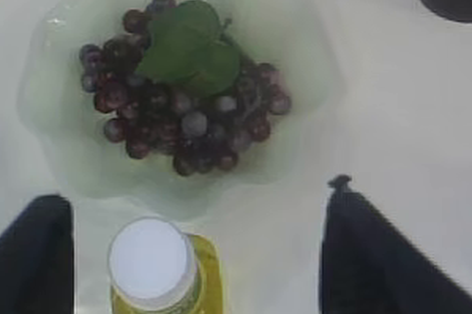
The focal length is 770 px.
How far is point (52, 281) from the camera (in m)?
0.103
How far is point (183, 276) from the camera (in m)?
0.355
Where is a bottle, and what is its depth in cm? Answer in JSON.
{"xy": [166, 269], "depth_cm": 35.5}
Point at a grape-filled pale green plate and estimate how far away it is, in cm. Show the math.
Position in the image: (267, 3)
Edges: (19, 95), (331, 58)
Apparent size = √((331 − 19)² + (95 − 58)²) = 314 px
True size ≈ 24.1 cm
Distance = focal length × true size / apparent size = 770 × 24.1 / 314 = 59.1 cm
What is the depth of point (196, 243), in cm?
43.0
